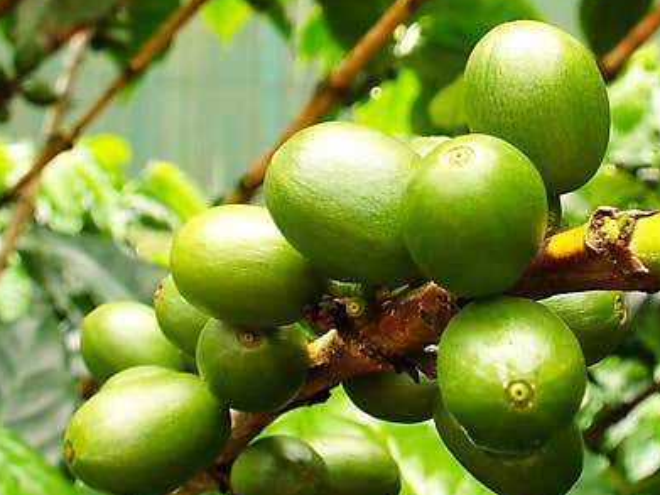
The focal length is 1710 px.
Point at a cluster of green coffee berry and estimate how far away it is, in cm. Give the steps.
Position in the image: (343, 276)
Opposite edges: (85, 478), (606, 144)
Size in pixels = √((606 − 85)² + (478 − 144)²) = 619 px
Real size ≈ 6.1 cm
Depth = focal length × real size / size in pixels = 1710 × 6.1 / 619 = 16.9 cm
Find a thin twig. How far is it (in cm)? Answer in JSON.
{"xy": [397, 17], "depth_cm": 30.7}
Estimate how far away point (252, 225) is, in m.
0.171
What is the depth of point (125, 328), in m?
0.195
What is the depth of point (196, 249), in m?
0.169
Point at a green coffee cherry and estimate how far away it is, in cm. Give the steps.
Position in the image: (277, 478)
Opposite edges: (228, 480), (324, 478)
Size in pixels = √((324 − 228)² + (480 − 478)²) = 96 px
Real size ≈ 1.0 cm
Depth = focal length × real size / size in pixels = 1710 × 1.0 / 96 = 17.8 cm
